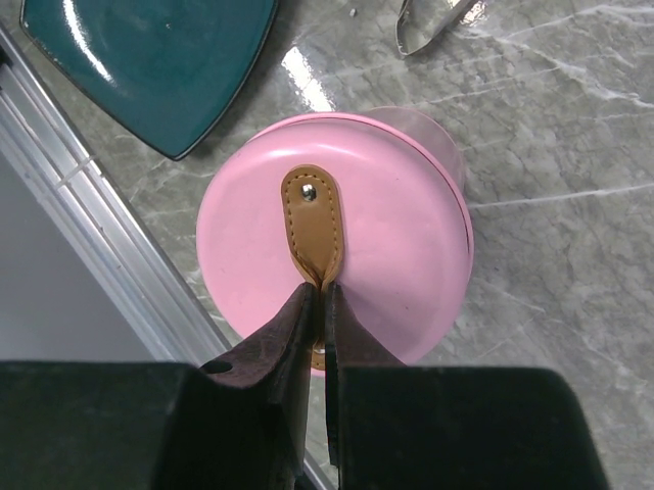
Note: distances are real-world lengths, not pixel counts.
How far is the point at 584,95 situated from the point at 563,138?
26 mm

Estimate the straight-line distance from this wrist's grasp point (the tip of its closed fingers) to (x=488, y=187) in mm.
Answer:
176

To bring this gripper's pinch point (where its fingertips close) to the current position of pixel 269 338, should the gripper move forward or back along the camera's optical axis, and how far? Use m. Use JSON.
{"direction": "back", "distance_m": 0.056}

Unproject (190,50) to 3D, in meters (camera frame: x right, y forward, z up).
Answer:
(-0.103, 0.286, 0.138)

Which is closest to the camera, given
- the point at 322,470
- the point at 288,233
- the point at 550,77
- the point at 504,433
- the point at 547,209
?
the point at 504,433

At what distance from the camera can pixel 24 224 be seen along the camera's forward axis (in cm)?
41.6

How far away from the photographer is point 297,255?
0.144 m

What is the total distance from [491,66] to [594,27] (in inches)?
2.25

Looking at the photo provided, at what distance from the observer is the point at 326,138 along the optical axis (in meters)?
0.130

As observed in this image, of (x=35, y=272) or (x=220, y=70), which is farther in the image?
(x=35, y=272)

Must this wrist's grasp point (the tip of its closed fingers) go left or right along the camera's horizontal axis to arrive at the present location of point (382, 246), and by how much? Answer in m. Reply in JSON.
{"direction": "right", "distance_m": 0.022}

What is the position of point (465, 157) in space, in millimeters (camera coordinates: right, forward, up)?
(89, 272, 58)

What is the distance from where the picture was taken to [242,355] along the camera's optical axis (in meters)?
0.082

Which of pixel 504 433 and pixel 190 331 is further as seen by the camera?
pixel 190 331

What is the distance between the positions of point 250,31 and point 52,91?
21.3cm

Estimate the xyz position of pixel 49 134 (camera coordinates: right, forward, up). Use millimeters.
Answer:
(-263, 367, 100)

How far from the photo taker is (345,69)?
0.275 m

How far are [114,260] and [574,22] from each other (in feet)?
1.374

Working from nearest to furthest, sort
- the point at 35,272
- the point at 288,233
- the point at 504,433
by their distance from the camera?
the point at 504,433
the point at 288,233
the point at 35,272

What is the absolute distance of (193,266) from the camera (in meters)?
0.372

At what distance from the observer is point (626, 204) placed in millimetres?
254

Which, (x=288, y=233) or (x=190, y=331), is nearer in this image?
(x=288, y=233)

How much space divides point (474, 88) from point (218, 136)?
0.636 feet

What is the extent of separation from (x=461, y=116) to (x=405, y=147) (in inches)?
6.06

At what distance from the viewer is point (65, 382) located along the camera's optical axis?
0.108 feet

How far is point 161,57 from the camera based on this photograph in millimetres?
295

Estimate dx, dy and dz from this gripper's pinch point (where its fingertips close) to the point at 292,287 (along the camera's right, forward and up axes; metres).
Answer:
(-0.010, 0.001, 0.002)
